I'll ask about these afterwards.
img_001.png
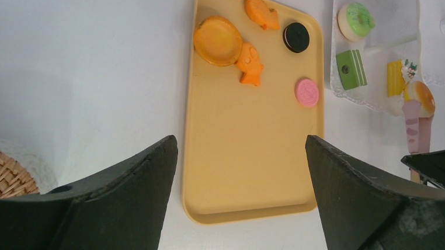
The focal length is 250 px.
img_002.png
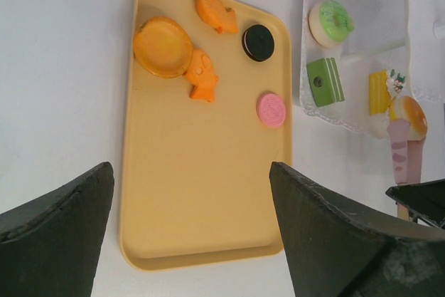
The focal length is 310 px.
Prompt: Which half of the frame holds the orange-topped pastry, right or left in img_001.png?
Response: Right

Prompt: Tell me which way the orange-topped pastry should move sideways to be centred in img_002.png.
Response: Left

